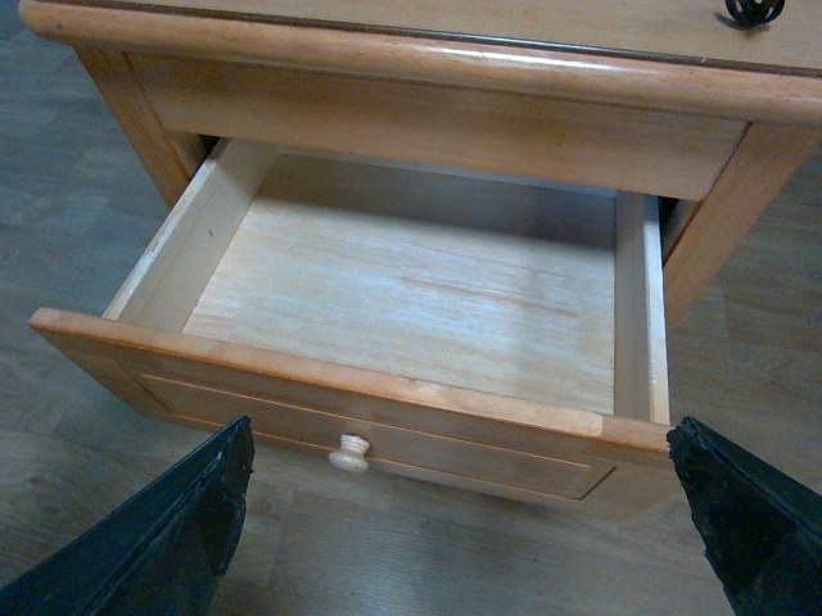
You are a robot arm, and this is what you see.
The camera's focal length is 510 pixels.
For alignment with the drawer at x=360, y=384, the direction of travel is left.
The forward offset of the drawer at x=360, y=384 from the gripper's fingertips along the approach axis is 5.0 in.
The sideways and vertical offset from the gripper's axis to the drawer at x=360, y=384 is 1.3 in to the left and 3.5 in down.
